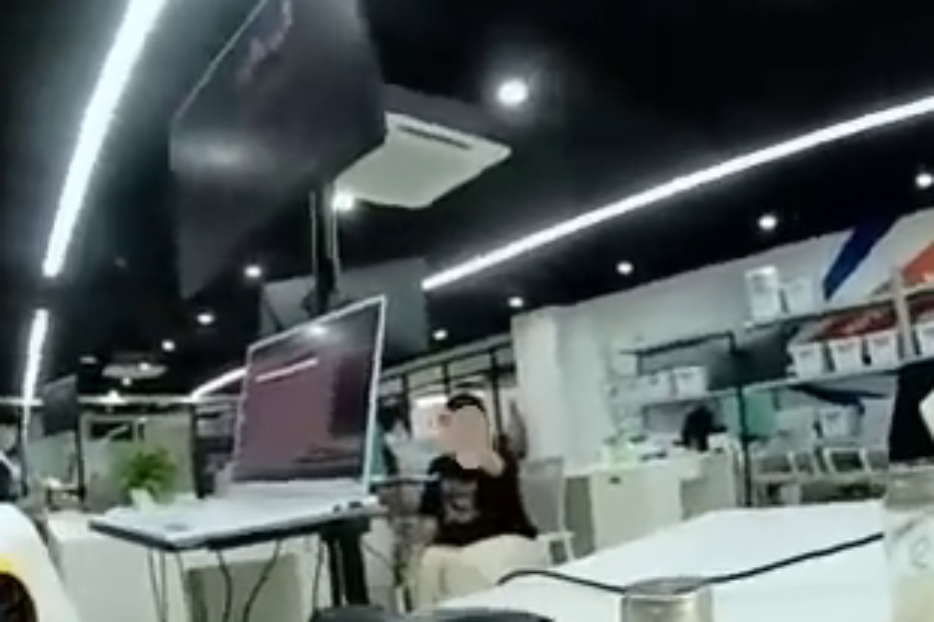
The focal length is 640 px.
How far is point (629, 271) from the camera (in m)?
5.899
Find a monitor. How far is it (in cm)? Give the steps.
Position in the image: (304, 431)
Opposite edges: (299, 479), (314, 323)
Apparent size = sqrt((314 - 299)**2 + (479 - 323)**2) = 157 px
Physical size ~ 21.0 cm
Depth = focal length * physical size / apparent size = 640 * 21.0 / 157 = 85.6 cm
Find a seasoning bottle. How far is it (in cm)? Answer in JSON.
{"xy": [923, 491], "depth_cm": 29.7}
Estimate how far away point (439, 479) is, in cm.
243.6
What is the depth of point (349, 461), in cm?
71.1
